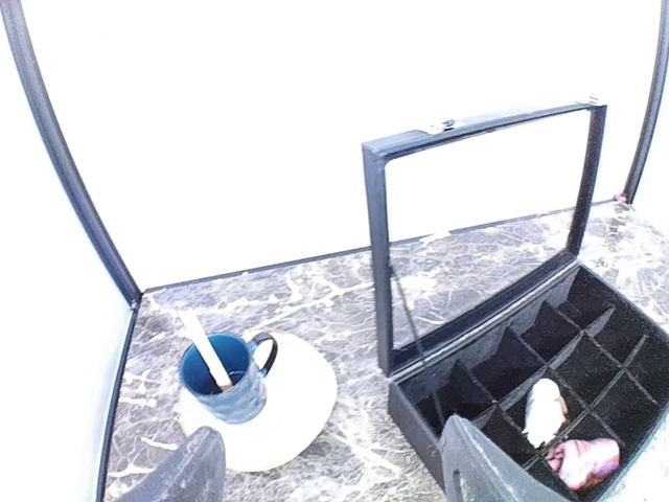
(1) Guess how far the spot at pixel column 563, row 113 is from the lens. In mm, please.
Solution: 278 mm
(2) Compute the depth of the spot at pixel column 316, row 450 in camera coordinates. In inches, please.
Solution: 14.7 in
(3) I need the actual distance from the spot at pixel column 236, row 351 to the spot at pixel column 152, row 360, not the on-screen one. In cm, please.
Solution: 19.3 cm
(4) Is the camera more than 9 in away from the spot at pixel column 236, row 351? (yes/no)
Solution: Yes
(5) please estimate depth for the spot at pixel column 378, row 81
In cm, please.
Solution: 48.8 cm
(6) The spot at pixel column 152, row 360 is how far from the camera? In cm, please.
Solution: 49.5 cm
